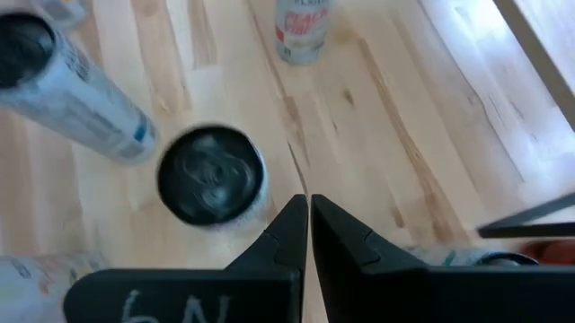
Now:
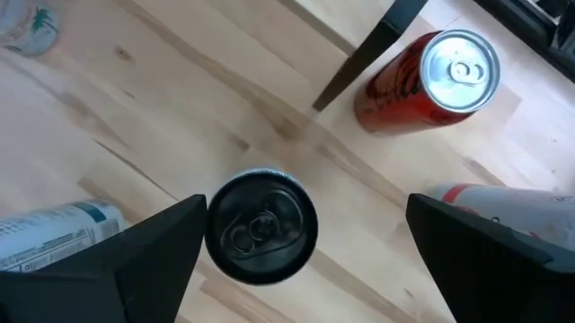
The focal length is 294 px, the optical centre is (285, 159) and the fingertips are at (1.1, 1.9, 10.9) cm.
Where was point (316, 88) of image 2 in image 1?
[489, 216]
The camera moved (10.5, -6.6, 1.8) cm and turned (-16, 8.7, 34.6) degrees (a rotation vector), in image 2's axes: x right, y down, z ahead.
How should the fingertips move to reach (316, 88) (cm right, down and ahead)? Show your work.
Same point in image 1: (489, 216)
Lens distortion: small
With the camera's turn undone = (489, 216) rotated by (16, -8.7, -34.6) degrees = (410, 30)
Shift in x = 410 - 316 = 94 px
Pixels from centre = 410 - 285 = 125 px
Depth = (focal length · move right - pixels from centre · move ahead) / shift = (294 · 10.5 - 125 · 1.8) / 94 = (3087 - 225) / 94 = 2862 / 94 = 30.4 cm
Right of the camera = (x - centre x) · depth / focal length = (316 - 285) · 30.4 / 294 = 3.2 cm
Down from the camera = (y - centre y) · depth / focal length = (88 - 159) · 30.4 / 294 = -7.3 cm
Offset = (right, down, depth) - fingertips = (3.2, -7.3, 30.4) - (1.1, 1.9, 10.9) = (2.1, -9.2, 19.5) cm
Would the fingertips close on that exact spot? no
